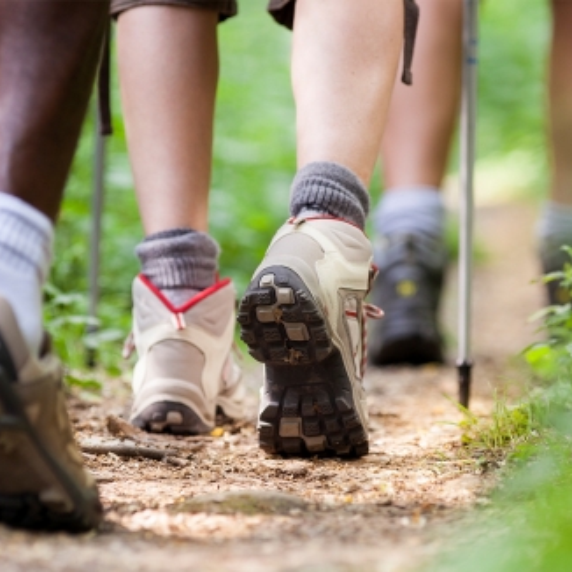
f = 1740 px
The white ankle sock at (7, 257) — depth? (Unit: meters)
1.51
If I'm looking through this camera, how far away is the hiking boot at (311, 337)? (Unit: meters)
1.84
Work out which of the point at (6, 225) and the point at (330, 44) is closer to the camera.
point at (6, 225)
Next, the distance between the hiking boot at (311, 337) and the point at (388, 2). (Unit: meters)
0.41
